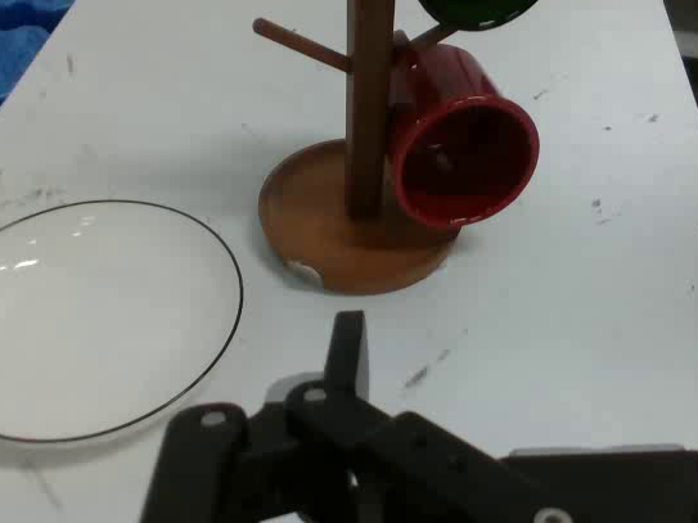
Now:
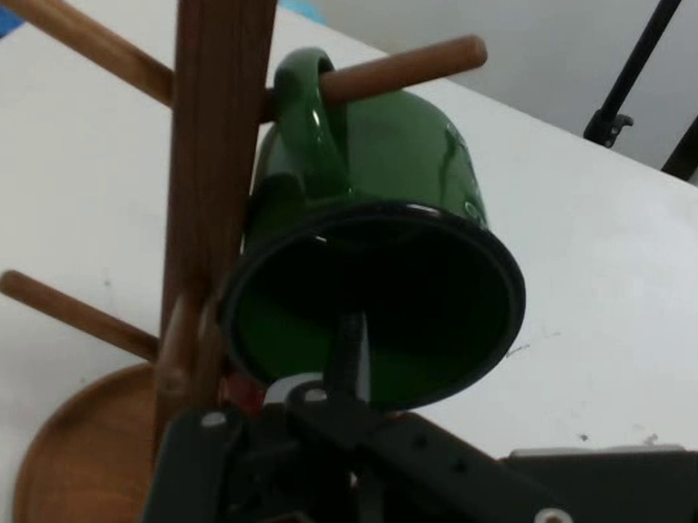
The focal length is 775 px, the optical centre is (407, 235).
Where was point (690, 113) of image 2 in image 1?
out of view
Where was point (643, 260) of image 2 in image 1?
[605, 21]
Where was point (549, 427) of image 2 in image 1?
[582, 129]
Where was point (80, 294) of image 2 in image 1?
[229, 136]
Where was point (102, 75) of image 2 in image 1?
[159, 8]
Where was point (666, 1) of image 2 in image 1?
out of view
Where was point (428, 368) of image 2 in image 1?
out of view
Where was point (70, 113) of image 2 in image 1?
[152, 37]
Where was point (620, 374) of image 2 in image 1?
[617, 89]
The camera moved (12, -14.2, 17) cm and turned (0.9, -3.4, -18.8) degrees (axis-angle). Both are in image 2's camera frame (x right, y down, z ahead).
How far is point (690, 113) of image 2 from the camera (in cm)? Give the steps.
Match in image 1: out of view, so can't triangulate
Depth by eye ≈ 107.1 cm
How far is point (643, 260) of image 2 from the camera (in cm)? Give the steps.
Match in image 1: (605, 21)
Lens distortion: small
Corrected for the turn = (605, 21) rotated by (-0.9, 3.4, 18.8) degrees = (711, 114)
Disparity in y = 114 − 260 = -146 px
Pixels from centre = 114 − 235 = -121 px
Depth = (focal length × move down − pixels from centre × move ahead) / disparity = (775 × (-14.2) − (-121) × 17) / (-146) = (-11005 − (-2057)) / (-146) = -8948 / (-146) = 61.3 cm
